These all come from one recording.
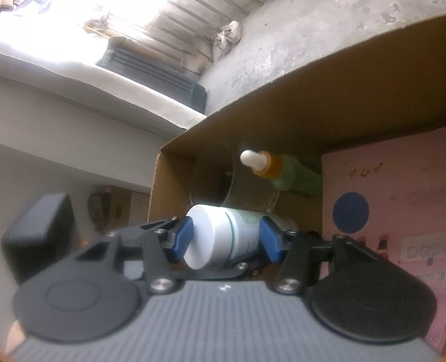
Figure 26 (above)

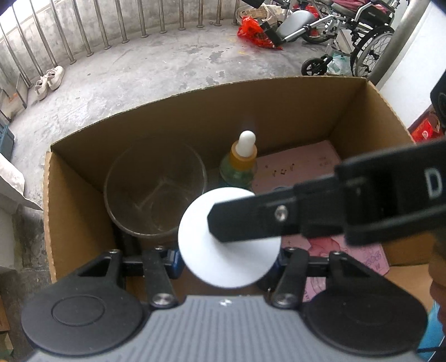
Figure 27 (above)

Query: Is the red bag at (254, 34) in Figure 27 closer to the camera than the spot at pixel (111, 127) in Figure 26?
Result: no
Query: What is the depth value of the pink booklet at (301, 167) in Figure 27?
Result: 0.243m
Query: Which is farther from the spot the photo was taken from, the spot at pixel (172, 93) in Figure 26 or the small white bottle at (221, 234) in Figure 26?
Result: the spot at pixel (172, 93) in Figure 26
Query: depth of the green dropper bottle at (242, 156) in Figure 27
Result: 0.170m
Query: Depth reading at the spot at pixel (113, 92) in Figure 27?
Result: 0.936m
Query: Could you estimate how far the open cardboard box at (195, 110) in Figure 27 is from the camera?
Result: 0.154m
